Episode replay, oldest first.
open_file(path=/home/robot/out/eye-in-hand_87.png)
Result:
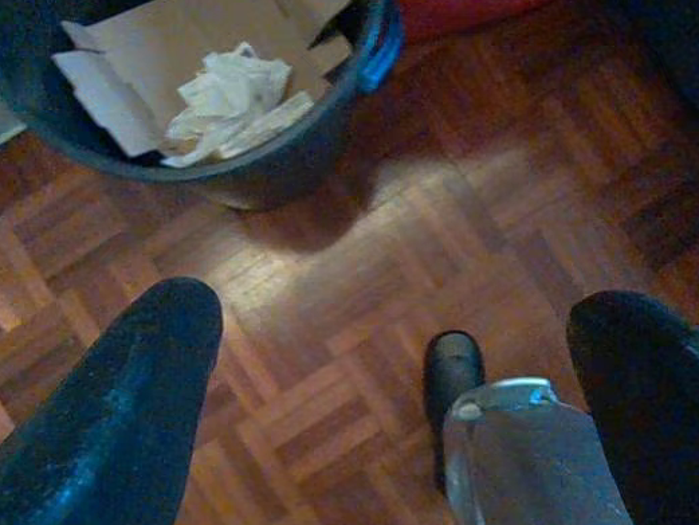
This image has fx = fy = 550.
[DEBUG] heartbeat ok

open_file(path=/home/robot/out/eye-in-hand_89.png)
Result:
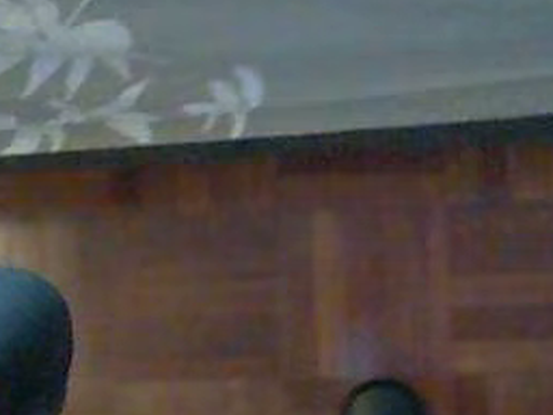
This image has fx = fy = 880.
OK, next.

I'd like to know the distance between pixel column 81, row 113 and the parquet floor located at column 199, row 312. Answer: 10.8in.
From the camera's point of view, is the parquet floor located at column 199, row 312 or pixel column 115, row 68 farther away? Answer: The parquet floor located at column 199, row 312.
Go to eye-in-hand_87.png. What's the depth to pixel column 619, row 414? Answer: 3.3in.
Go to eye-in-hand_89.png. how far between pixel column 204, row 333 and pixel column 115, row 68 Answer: 12.7in.
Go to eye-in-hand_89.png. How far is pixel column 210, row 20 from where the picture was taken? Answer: 12.9in.
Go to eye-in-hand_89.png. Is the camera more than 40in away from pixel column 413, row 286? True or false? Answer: False.
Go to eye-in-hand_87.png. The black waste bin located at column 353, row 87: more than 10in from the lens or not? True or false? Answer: True.
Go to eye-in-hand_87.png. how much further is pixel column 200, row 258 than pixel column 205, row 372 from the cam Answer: 21.8in.
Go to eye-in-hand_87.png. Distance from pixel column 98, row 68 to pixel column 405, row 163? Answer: 13.1in.
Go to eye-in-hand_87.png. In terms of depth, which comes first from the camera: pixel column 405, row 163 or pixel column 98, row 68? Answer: Pixel column 98, row 68.
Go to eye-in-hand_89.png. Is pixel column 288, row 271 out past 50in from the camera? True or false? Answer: False.
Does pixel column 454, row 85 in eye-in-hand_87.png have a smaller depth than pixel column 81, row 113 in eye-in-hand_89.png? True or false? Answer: False.
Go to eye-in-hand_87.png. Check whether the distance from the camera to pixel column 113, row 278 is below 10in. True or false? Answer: False.
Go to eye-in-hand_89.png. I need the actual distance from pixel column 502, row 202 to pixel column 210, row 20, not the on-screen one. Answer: 15.0in.
